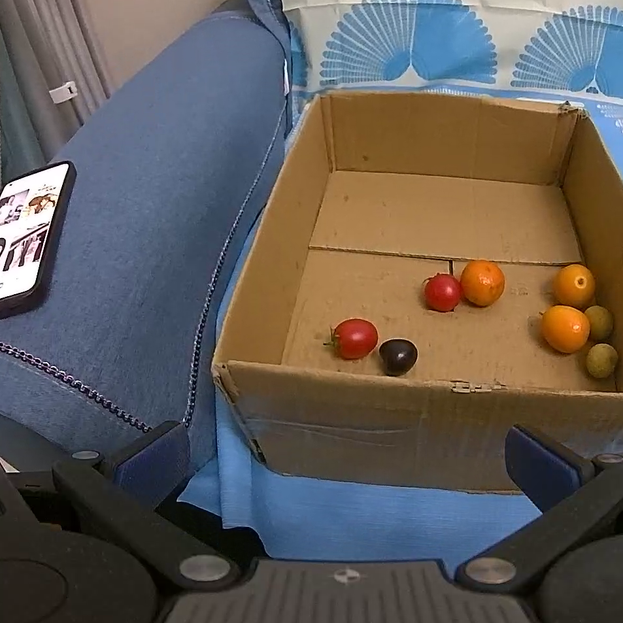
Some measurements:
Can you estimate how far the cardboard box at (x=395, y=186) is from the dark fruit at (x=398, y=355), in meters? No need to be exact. 0.23 m
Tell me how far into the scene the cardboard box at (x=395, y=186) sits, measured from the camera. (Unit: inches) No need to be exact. 20 in
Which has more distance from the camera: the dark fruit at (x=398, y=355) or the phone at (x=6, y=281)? the dark fruit
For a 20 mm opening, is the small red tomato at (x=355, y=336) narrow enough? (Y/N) N
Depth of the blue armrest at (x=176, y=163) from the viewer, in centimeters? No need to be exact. 40 cm
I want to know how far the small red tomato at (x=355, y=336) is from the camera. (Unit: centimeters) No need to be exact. 37 cm
